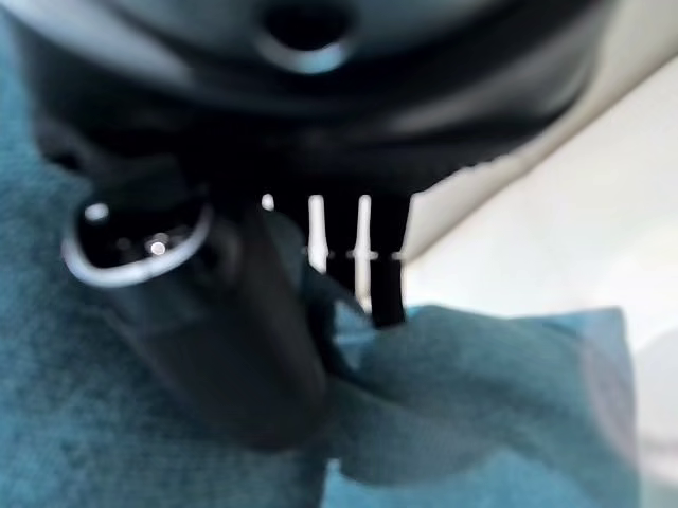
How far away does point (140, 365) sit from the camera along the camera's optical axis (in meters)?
0.075

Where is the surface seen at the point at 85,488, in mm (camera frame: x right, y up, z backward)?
(-54, -48, -67)

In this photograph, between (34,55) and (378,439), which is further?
(378,439)

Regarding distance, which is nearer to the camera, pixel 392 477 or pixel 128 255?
pixel 128 255

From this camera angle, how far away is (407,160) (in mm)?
62

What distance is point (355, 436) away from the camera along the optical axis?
9.3 cm

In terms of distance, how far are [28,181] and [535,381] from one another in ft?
0.510

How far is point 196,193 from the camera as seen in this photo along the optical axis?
0.208 ft

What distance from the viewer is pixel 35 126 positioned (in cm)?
5.4

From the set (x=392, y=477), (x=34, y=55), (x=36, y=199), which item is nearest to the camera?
(x=34, y=55)

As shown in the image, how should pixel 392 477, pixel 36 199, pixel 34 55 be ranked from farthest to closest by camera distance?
pixel 392 477, pixel 36 199, pixel 34 55

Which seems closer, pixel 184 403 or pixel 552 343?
pixel 184 403

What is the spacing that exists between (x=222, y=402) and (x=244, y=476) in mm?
22

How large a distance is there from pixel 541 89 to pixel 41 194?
0.097 m

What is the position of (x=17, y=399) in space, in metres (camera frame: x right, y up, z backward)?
(-0.068, -0.029, -0.067)

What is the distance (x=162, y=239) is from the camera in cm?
6.4

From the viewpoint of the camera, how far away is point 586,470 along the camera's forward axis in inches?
4.30

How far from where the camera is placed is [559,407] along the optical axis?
0.115m

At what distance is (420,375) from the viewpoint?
10.1 centimetres

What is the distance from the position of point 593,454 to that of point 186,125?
15.7 cm

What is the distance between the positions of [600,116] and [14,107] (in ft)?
1.651

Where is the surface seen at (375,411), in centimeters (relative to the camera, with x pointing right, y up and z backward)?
(1.1, -4.3, -9.4)

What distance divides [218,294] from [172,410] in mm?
35
